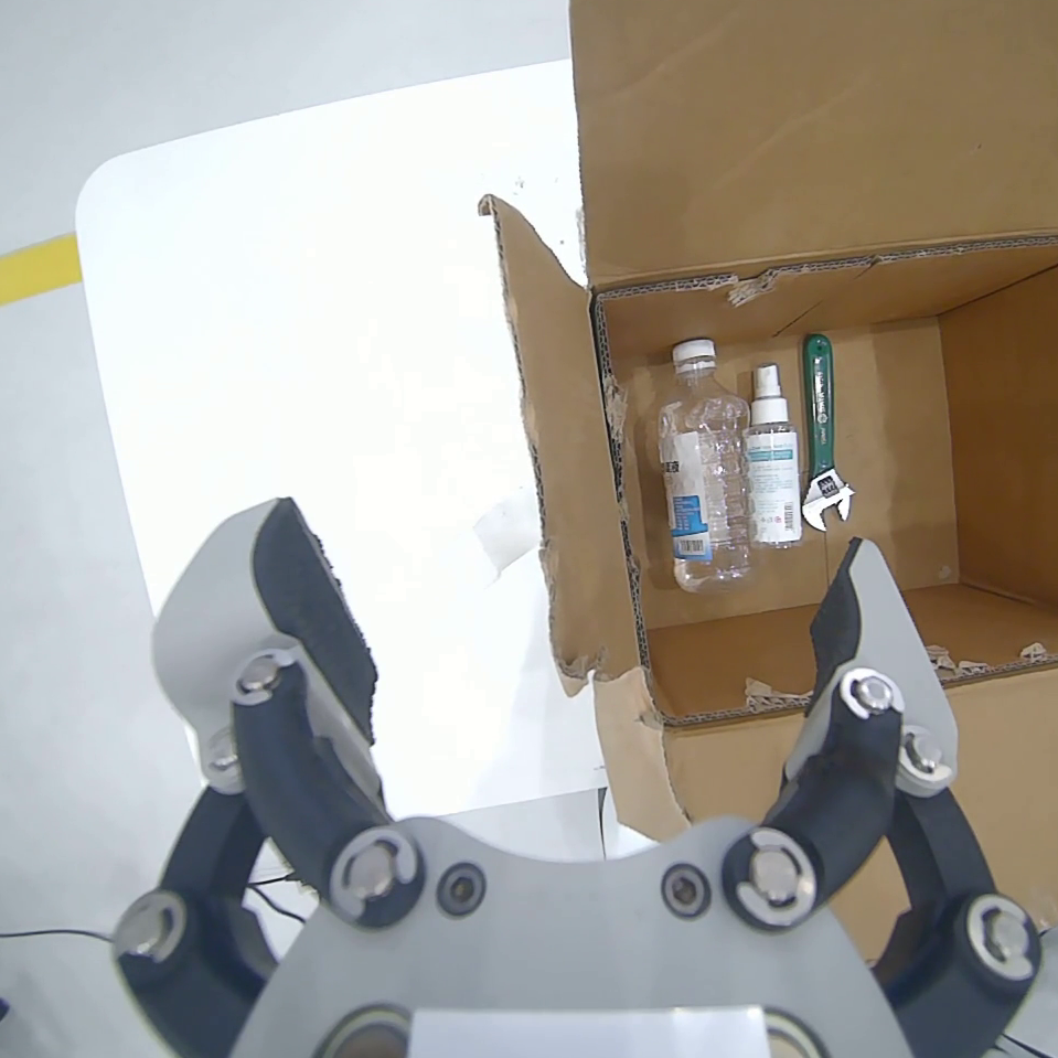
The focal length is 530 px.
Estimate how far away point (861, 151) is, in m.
0.209
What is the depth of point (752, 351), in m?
0.423
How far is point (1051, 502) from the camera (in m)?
0.351
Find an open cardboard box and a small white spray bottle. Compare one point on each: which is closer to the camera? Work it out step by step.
Open cardboard box: pixel (1038, 118), depth ~ 19.8 cm
Small white spray bottle: pixel (771, 469), depth ~ 40.6 cm
Depths: 19.8 < 40.6
Answer: open cardboard box
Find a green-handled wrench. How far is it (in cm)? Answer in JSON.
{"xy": [823, 427], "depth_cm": 42.6}
